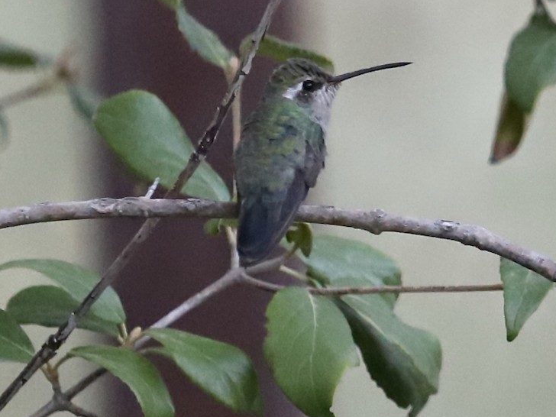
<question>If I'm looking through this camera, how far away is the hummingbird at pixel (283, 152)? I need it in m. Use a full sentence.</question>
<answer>The camera sees the hummingbird at pixel (283, 152) at a depth of 0.446 m.</answer>
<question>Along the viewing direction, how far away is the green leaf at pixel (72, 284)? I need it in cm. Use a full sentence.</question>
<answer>The green leaf at pixel (72, 284) has a depth from the camera of 37.5 cm.</answer>
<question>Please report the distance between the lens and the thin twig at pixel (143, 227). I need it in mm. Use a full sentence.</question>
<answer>The thin twig at pixel (143, 227) sits 339 mm from the camera.</answer>
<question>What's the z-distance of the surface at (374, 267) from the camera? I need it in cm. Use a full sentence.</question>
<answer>Measured from the camera, the surface at (374, 267) is 41.4 cm away.</answer>
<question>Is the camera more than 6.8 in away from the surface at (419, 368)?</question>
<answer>yep</answer>
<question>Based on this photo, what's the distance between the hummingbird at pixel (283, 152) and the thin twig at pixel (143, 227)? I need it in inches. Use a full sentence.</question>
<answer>A straight line from the hummingbird at pixel (283, 152) to the thin twig at pixel (143, 227) would be 4.4 in long.</answer>
